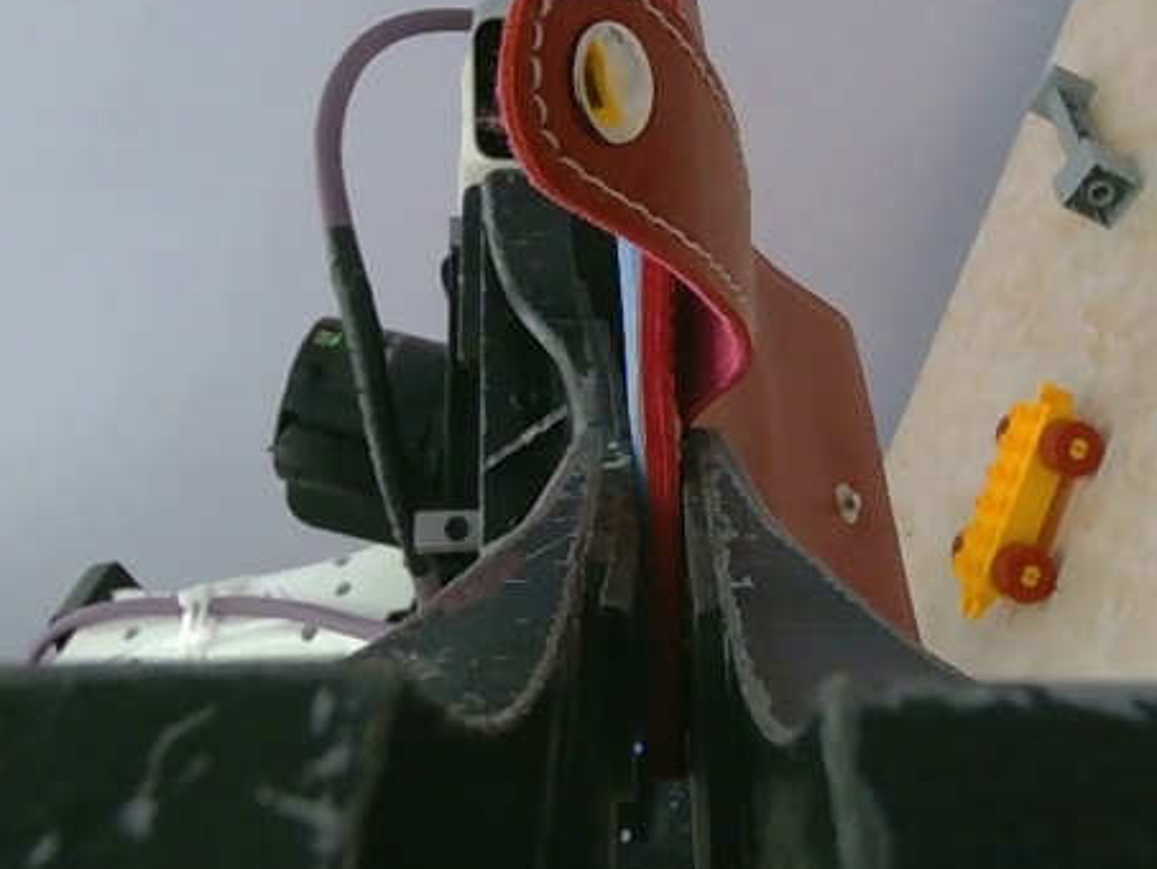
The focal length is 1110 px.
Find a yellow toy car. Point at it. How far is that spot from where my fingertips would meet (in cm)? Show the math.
Where the fingertips would meet: pixel (660, 452), depth ≈ 14.9 cm
Yellow toy car: pixel (1045, 438), depth ≈ 53.0 cm
Ahead = object depth - fingertip depth = 53.0 - 14.9 = 38.1 cm
Right of the fingertips ≈ 17.5 cm
Down from the fingertips ≈ 4.6 cm
Total distance = sqrt(ahead^2 + right^2 + down^2) = sqrt(38.1^2 + 17.5^2 + 4.6^2) = 42.2 cm
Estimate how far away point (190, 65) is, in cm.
74.5
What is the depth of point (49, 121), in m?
0.73
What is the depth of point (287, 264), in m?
0.76
